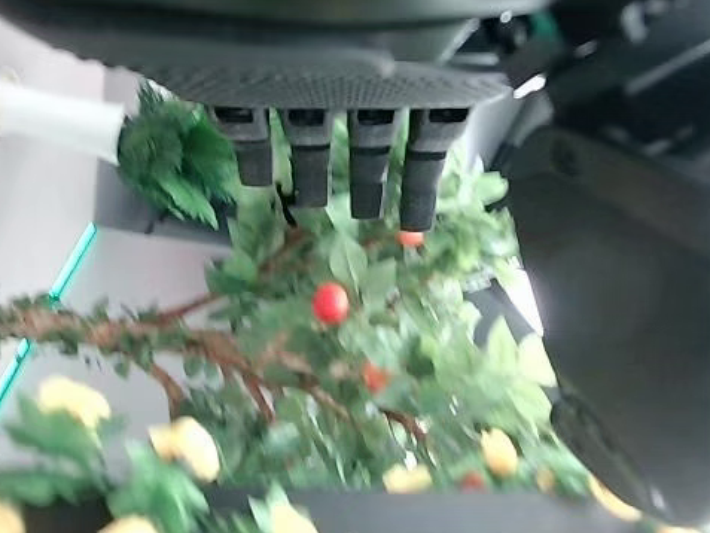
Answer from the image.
Query: Point x=600, y=57 closer than point x=570, y=325?
Result: Yes.
Query: If you measured straight from point x=570, y=325 to point x=694, y=374 with a ruler, what would you get? Roughly is fine.
Result: Around 2 cm.
Query: Compute the depth of point x=652, y=125 in camera coordinates. Roughly is fine.
Result: The depth is 6 cm.
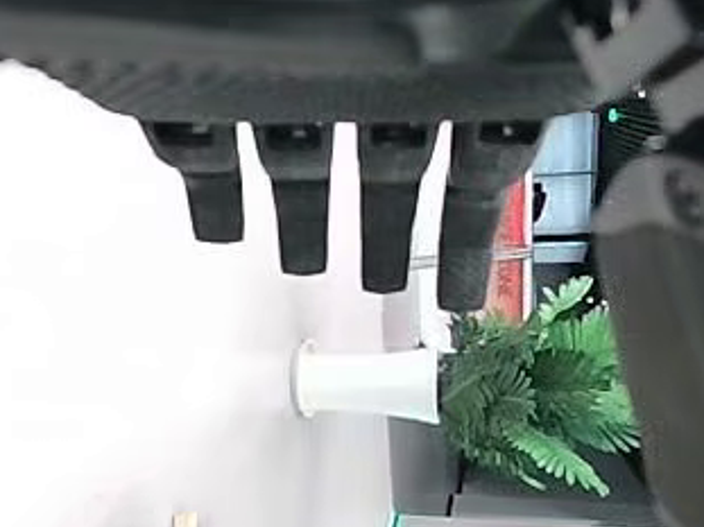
Query: Point x=173, y=421 closer than point x=684, y=412?
Result: No.
Query: If you measured straight from point x=508, y=62 to point x=130, y=394 with a ruler, what would you get? Roughly is fine.
Result: Around 110 cm.
Query: Compute the depth of point x=508, y=62 in camera coordinates. Roughly is fine.
Result: The depth is 7 cm.
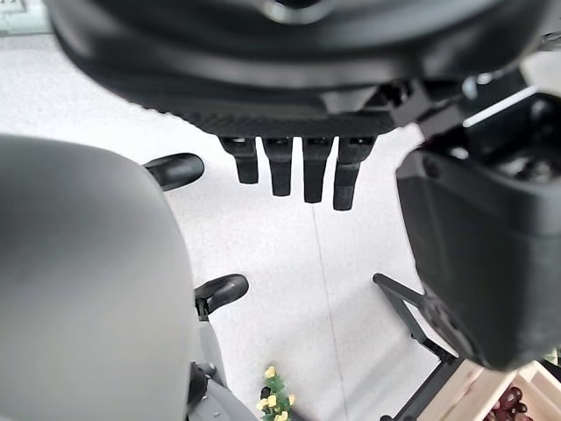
Query: Point x=498, y=260 closer than point x=10, y=66?
Result: Yes.
Query: If you measured straight from point x=10, y=66 to point x=95, y=350 with a ruler, what would you get? Roughly is fine.
Result: Around 65 cm.
Query: Compute the depth of point x=95, y=350 in camera coordinates. Roughly is fine.
Result: The depth is 13 cm.
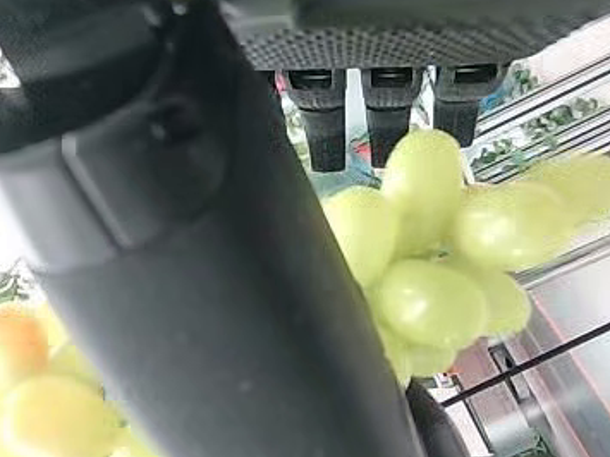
Query: Point x=445, y=304 closer than point x=248, y=11?
Result: No.
Query: If you measured straight from point x=533, y=42 to point x=201, y=231 with a ruler, what would you get? Roughly is fine.
Result: Around 5 cm.
Query: Compute the depth of point x=246, y=231 in camera coordinates. Roughly is fine.
Result: The depth is 7 cm.
